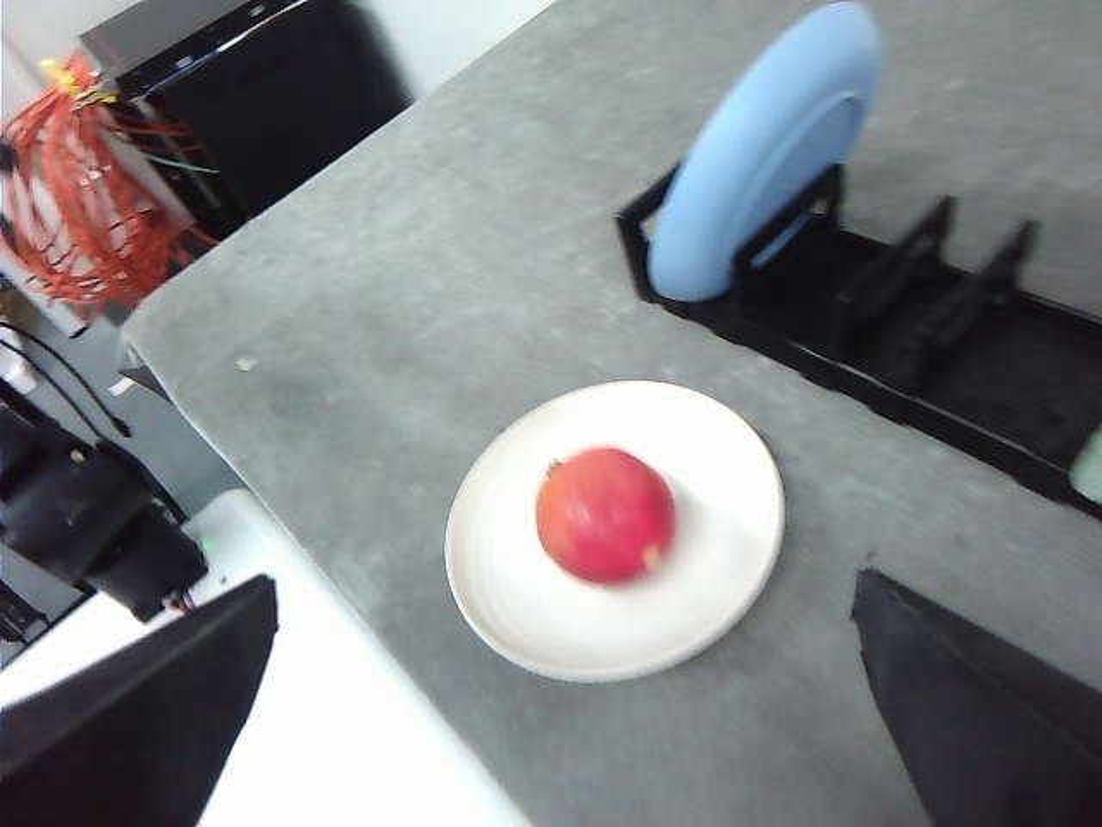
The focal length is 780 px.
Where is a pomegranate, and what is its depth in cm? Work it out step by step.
Position in the image: (603, 503)
Edge pixels: (536, 516), (674, 516)
Size in pixels = 674 - 536 = 138 px
True size ≈ 7.6 cm
Distance = focal length · true size / size in pixels = 780 · 7.6 / 138 = 43.0 cm
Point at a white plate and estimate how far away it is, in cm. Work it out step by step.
Position in the image: (563, 628)
Edge pixels: (452, 585), (779, 476)
Size in pixels = √((779 - 452)² + (585 - 476)²) = 345 px
True size ≈ 20.0 cm
Distance = focal length · true size / size in pixels = 780 · 20.0 / 345 = 45.2 cm
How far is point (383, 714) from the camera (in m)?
0.448
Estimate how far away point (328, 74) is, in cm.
167.1
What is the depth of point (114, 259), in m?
1.882
